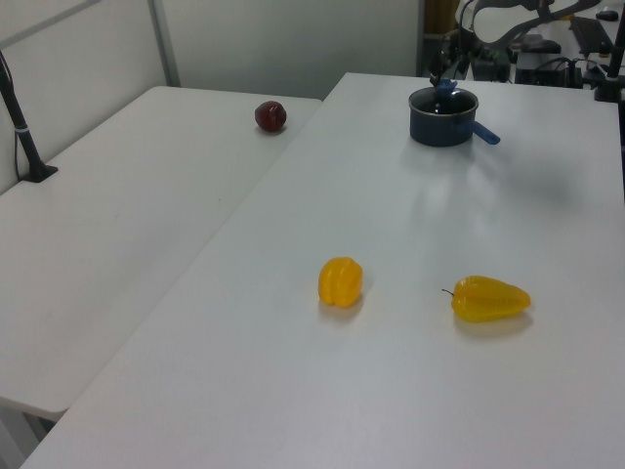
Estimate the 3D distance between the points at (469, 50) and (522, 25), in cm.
24.0
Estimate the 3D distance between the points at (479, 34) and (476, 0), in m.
0.119
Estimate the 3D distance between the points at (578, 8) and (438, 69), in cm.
38.4
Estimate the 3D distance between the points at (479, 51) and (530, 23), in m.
0.333
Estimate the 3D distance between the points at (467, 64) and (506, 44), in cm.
29.8
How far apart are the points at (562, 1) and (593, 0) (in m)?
0.050
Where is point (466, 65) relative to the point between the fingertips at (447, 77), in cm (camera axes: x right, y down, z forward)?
4.3, -2.6, -0.7
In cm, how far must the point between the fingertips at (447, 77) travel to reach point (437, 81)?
5.2
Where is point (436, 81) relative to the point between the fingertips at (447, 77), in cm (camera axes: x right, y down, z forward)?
-3.6, 1.8, -3.5
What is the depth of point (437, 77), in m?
1.403
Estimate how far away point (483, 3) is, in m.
1.130
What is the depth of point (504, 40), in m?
1.134
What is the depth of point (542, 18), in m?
1.061
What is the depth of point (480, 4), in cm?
113.7
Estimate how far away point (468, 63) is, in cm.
143.3
